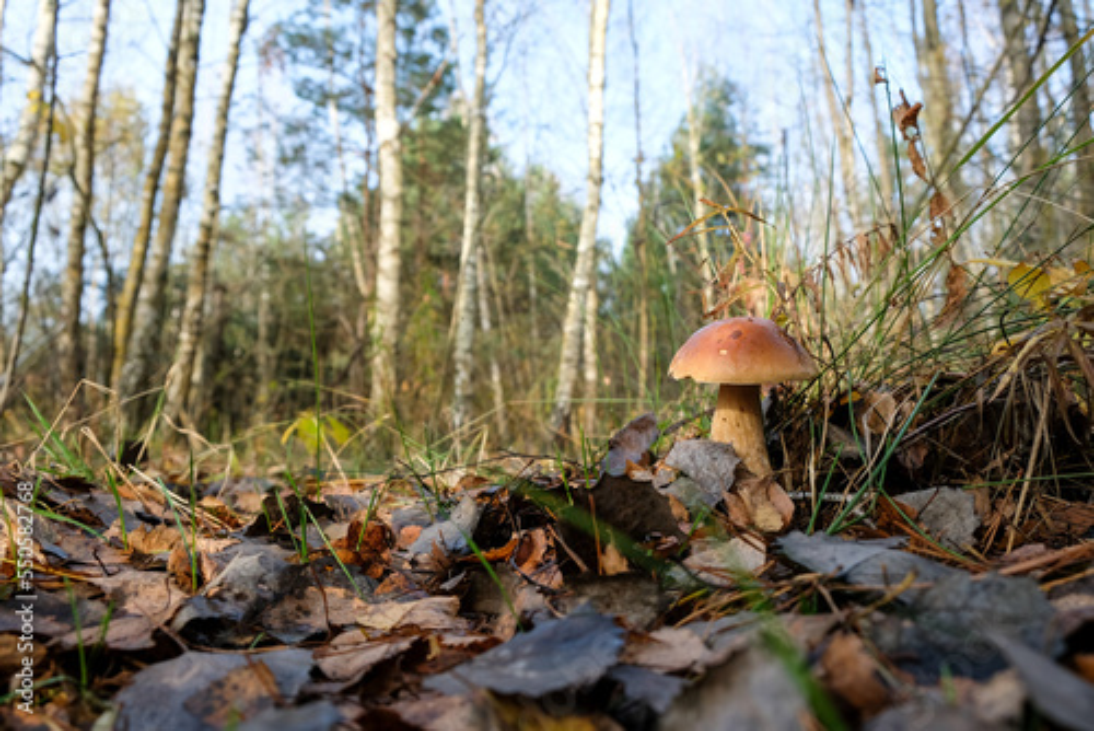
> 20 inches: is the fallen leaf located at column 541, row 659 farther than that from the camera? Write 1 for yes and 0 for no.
0
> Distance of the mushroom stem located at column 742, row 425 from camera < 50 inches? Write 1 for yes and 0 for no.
1
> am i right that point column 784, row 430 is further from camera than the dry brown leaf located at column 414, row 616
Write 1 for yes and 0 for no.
1
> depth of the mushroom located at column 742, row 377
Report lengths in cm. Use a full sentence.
Looking through the camera, the mushroom located at column 742, row 377 is about 46.2 centimeters away.
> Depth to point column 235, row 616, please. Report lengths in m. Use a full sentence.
From the lens, point column 235, row 616 is about 0.379 meters away.
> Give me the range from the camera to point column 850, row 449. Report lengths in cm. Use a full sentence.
The camera sees point column 850, row 449 at a depth of 48.2 centimeters.
